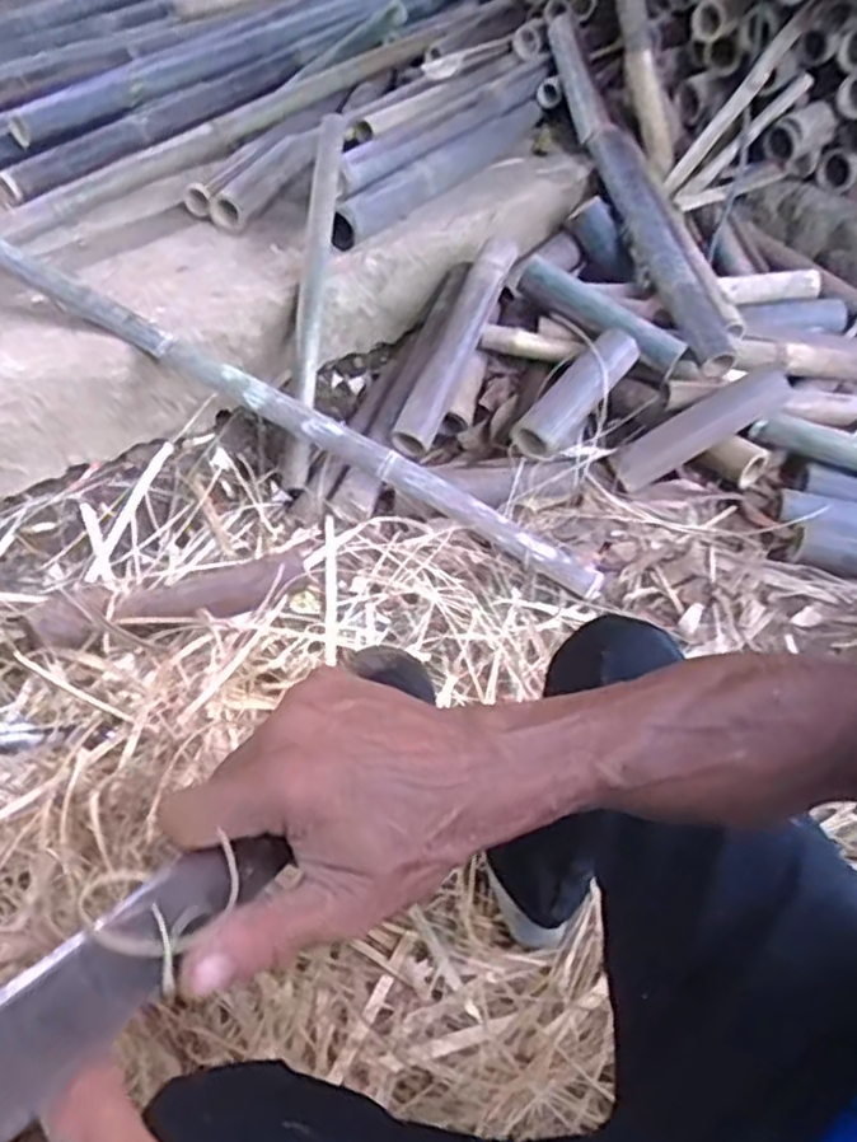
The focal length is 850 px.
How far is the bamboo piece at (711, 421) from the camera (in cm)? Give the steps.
Edges: (615, 477), (785, 378)
Physical size ≈ 36.3 cm
Apparent size = sqrt((785 - 615)^2 + (477 - 378)^2) = 197 px
Depth = focal length * physical size / apparent size = 850 * 36.3 / 197 = 156.6 cm
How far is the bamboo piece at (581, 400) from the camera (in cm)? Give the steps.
Edges: (631, 338), (522, 455)
Physical size ≈ 29.2 cm
Apparent size = sqrt((631 - 522)^2 + (455 - 338)^2) = 160 px
Depth = focal length * physical size / apparent size = 850 * 29.2 / 160 = 155.1 cm
